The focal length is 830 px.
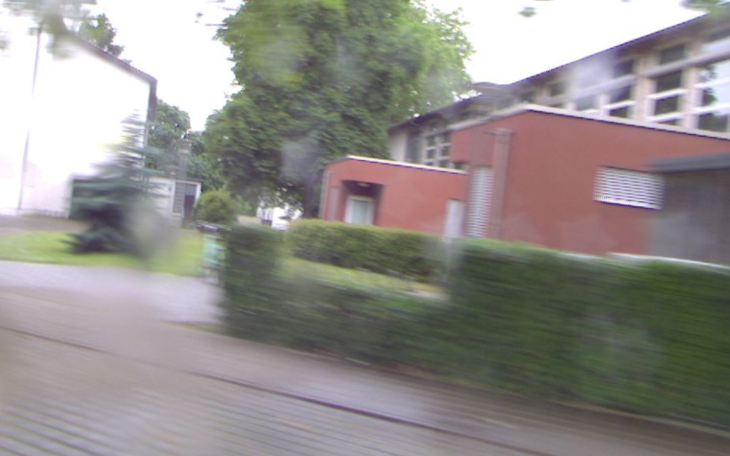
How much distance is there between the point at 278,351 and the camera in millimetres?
9778

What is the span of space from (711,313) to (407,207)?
25481 mm

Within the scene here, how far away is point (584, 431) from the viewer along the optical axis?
753cm

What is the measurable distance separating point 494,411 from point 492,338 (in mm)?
732

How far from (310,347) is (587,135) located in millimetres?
10402

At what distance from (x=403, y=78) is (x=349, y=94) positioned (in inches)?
104

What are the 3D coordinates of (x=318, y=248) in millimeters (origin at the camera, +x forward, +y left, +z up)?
(24616, 1424, -565)

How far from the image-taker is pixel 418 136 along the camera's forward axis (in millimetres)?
53642

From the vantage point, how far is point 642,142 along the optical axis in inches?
736

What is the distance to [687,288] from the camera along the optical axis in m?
8.46

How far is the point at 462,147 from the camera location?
21.3 m

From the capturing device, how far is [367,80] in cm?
3987

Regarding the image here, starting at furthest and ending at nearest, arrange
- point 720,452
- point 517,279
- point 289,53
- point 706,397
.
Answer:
point 289,53 > point 517,279 > point 706,397 > point 720,452

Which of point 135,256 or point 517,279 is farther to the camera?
point 135,256

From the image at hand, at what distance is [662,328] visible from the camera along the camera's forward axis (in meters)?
8.64

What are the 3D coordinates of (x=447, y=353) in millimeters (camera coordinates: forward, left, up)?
(9348, -873, -1331)

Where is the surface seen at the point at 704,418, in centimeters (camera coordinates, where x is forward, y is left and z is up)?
(844, -318, -175)

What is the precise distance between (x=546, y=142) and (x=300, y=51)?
954cm

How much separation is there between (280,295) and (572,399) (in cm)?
347

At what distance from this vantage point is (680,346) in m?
8.45

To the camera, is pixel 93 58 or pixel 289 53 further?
pixel 93 58

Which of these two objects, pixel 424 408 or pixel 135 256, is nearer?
pixel 424 408

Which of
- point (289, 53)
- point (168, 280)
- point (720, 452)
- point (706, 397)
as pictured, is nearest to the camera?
point (720, 452)
